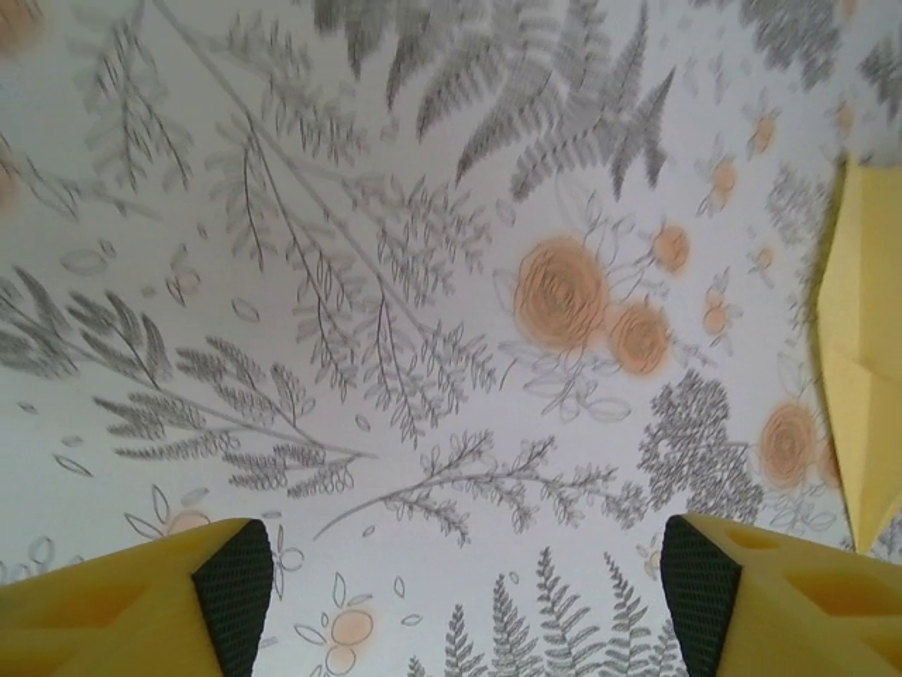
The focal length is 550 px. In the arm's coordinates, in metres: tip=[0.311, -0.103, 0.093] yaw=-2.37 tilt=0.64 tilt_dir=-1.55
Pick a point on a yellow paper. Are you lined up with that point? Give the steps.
Yellow paper: at (860, 310)
Going straight down, the gripper lands at: (342, 455)
Offset right in the image ≈ 0.260 m
Offset up in the image ≈ 0.046 m
Image right, in the arm's axes = (cos(yaw), sin(yaw)) = (cos(-2.37), sin(-2.37)) = (-0.717, -0.697)
Image up, in the arm's axes = (-sin(yaw), cos(yaw)) = (0.697, -0.717)
Move = offset right × image right + offset up × image up = 0.260 × (-0.717, -0.697) + 0.046 × (0.697, -0.717) = (-0.154, -0.214) m
Target = tip + move = (0.311, -0.103) + (-0.154, -0.214) = (0.157, -0.317) m
Length of the move = √((-0.154)² + (-0.214)²) = 0.264 m
Lined up (within 0.02 m)? 0.264 ≥ 0.02, so no
